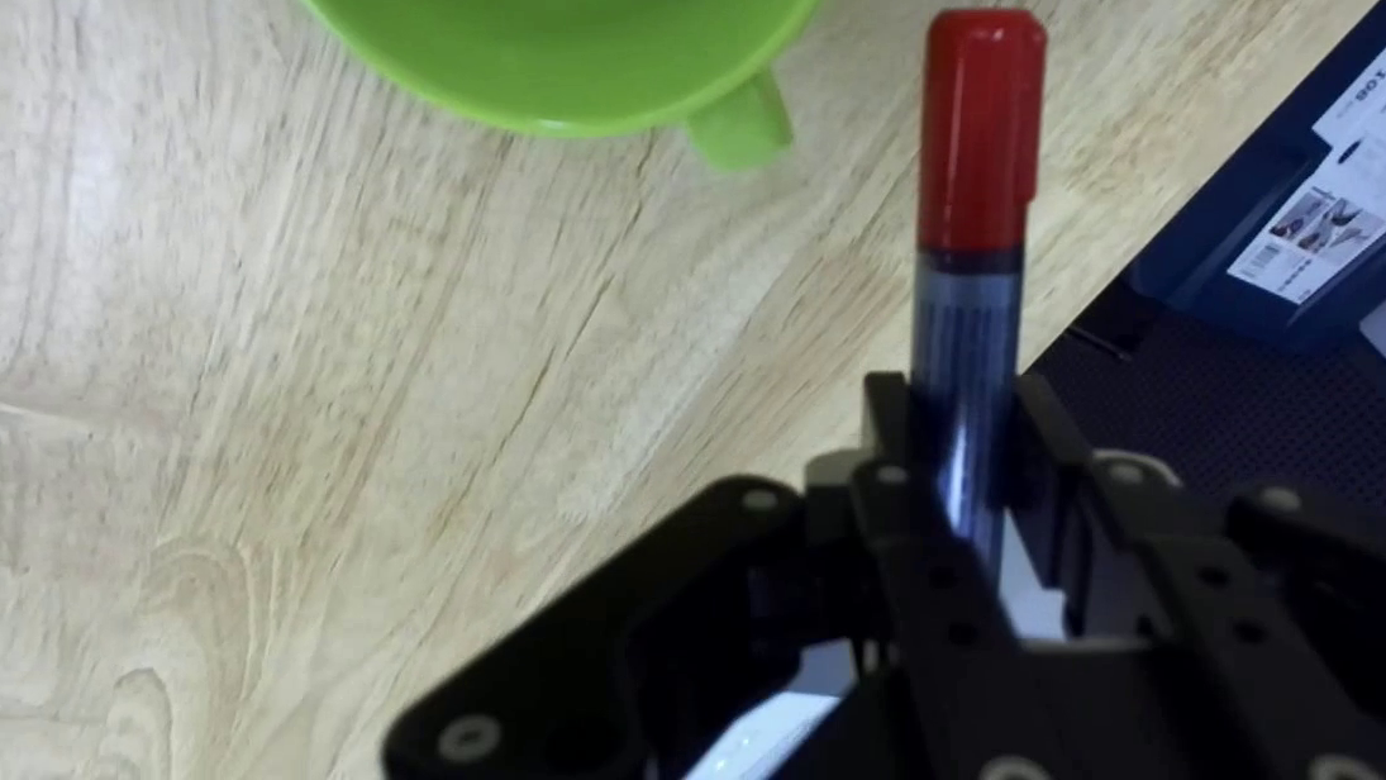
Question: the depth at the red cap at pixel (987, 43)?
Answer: about 13.9 cm

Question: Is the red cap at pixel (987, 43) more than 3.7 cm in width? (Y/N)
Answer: N

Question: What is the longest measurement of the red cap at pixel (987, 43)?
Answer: about 3.6 cm

